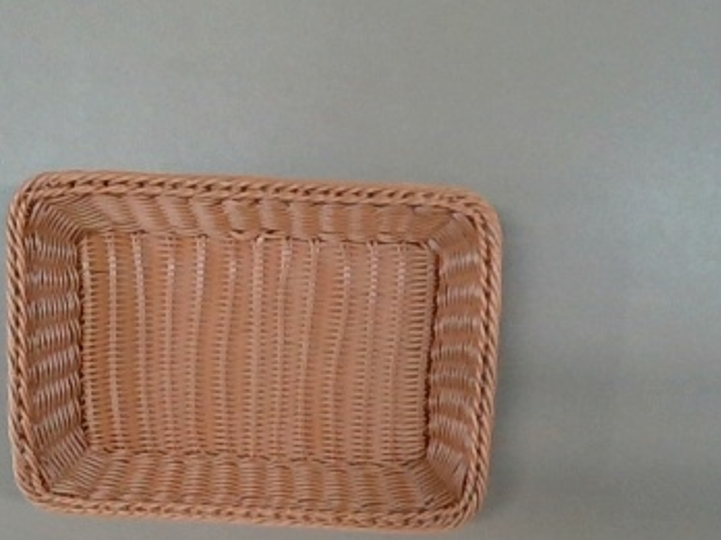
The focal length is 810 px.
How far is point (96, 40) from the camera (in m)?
0.597
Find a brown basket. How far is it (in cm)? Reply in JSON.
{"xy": [251, 183], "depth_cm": 55.4}
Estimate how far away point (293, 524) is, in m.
0.588
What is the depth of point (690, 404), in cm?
63.3
